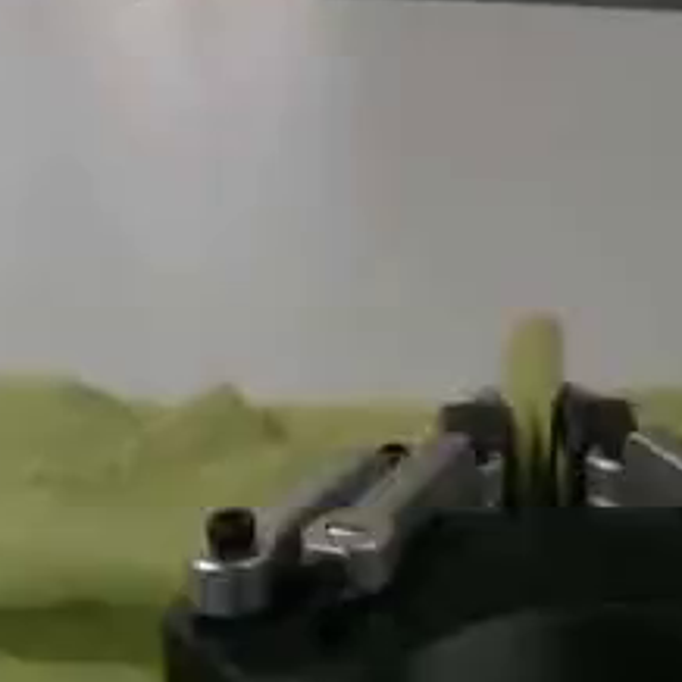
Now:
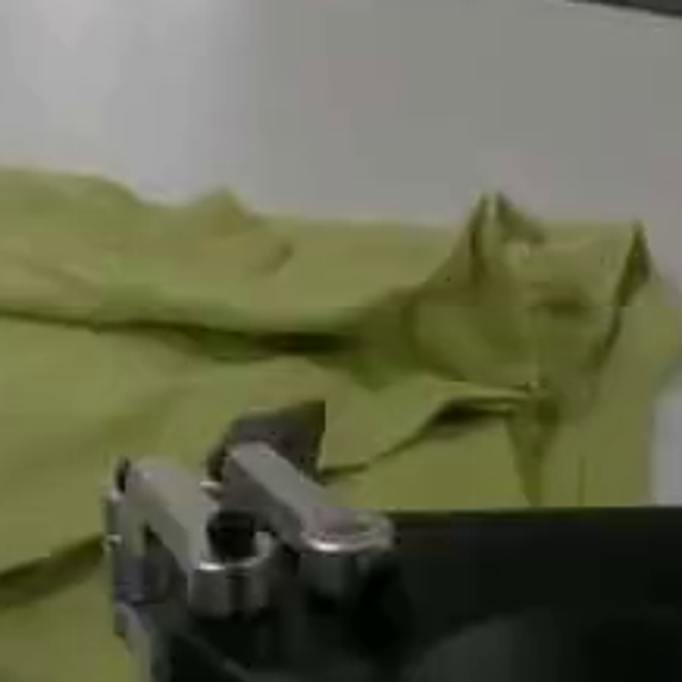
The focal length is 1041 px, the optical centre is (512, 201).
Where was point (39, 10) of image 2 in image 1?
[34, 114]
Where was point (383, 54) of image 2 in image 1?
[451, 122]
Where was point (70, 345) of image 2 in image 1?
out of view
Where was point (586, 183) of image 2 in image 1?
out of view
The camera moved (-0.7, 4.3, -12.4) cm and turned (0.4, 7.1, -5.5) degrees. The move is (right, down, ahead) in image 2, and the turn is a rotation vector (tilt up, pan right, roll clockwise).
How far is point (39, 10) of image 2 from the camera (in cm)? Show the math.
Same point in image 1: (34, 114)
Lens distortion: small
Without the rotation = (34, 114) rotated by (-0.4, -7.1, 5.5) degrees = (-121, 61)
Parallax in x = -121 - 39 = -160 px
Pixels from centre = -121 - 512 = -633 px
Depth = (focal length * move right - pixels from centre * move ahead) / parallax = (1041 * (-0.7) - (-633) * (-12.4)) / (-160) = (-728.7 - 7849.2) / (-160) = -8577.9 / (-160) = 53.6 cm
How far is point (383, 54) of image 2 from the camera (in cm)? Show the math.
Same point in image 1: (451, 122)
Lens distortion: small
Without the rotation = (451, 122) rotated by (-0.4, -7.1, 5.5) degrees = (328, 116)
Parallax in y = 116 - 54 = 62 px
Pixels from centre = 116 - 201 = -85 px
Depth = (focal length * move down - pixels from centre * move ahead) / parallax = (1041 * 4.3 - (-85) * (-12.4)) / 62 = (4476.3 - 1054) / 62 = 3422.3 / 62 = 55.2 cm
